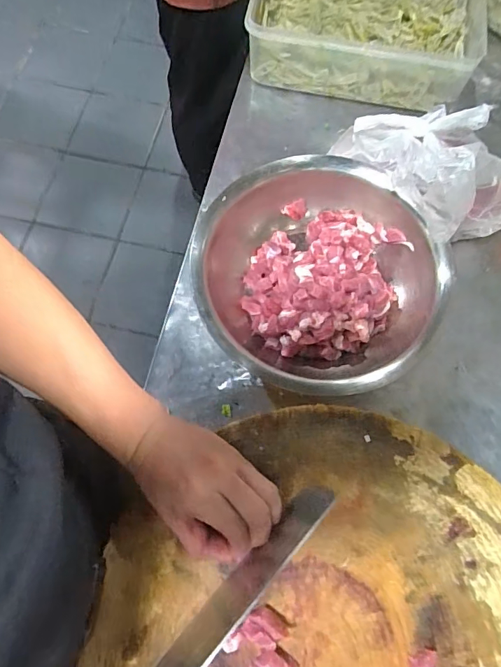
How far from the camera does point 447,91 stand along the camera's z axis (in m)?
0.69

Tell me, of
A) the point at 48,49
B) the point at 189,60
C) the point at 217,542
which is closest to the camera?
the point at 217,542

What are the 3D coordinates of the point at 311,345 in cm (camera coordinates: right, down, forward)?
(7.9, 1.5, 58.1)

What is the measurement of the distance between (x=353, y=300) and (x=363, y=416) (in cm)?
18.0

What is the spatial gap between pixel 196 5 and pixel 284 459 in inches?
35.62

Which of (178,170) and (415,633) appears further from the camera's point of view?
(178,170)

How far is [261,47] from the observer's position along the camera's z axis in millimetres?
679

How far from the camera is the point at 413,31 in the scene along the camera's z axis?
72.2cm

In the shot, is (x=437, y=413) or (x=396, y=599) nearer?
(x=396, y=599)

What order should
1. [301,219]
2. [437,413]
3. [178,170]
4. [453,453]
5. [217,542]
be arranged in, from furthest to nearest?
1. [178,170]
2. [301,219]
3. [437,413]
4. [453,453]
5. [217,542]

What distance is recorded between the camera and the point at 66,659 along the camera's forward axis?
0.858 feet

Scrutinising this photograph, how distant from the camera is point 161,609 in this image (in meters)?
0.36

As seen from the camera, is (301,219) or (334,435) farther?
(301,219)

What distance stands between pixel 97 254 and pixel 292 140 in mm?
927

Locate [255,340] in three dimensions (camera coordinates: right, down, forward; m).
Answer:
(0.006, 0.009, 0.602)

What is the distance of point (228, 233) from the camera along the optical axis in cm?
64.6

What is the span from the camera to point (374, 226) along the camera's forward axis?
0.62m

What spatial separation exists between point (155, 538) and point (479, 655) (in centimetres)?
28.0

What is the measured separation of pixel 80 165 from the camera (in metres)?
1.59

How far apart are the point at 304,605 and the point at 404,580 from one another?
88 mm

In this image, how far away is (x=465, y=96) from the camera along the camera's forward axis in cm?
69.3

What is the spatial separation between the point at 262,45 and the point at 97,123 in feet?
3.70

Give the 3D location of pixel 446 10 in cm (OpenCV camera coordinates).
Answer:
(32.1, -53.1, 73.4)
